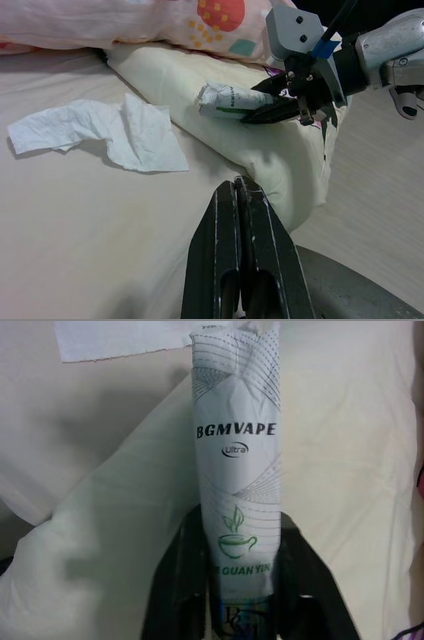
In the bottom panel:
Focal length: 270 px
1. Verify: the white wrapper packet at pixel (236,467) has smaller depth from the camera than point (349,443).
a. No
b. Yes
b. Yes
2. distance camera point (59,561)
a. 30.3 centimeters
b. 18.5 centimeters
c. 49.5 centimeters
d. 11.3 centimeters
d. 11.3 centimeters
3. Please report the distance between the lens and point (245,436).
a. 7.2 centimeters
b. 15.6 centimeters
a. 7.2 centimeters
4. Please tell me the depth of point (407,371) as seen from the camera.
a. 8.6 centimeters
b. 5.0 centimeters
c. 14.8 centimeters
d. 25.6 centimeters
c. 14.8 centimeters
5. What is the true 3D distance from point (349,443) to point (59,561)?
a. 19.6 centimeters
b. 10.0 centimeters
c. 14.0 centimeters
c. 14.0 centimeters
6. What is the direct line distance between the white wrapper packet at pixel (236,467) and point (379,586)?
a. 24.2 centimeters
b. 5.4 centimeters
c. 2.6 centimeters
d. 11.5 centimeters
d. 11.5 centimeters
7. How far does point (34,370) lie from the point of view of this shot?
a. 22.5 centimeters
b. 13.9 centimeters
b. 13.9 centimeters
